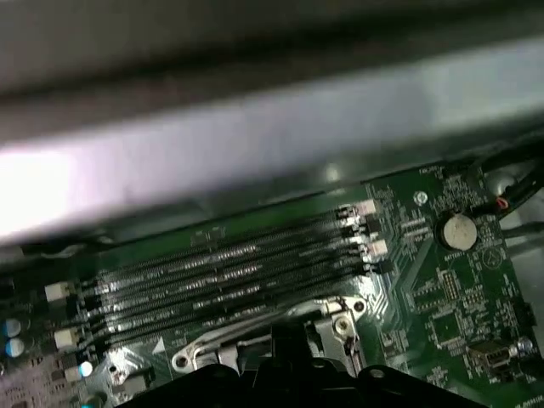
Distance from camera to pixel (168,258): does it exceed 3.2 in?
Yep

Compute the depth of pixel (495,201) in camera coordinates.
Around 6.9 in

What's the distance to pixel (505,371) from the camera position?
Around 7.0 in

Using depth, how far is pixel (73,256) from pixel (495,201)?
Around 8.5 in

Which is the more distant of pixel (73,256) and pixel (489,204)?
Pixel (489,204)

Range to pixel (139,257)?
Around 6.6 in

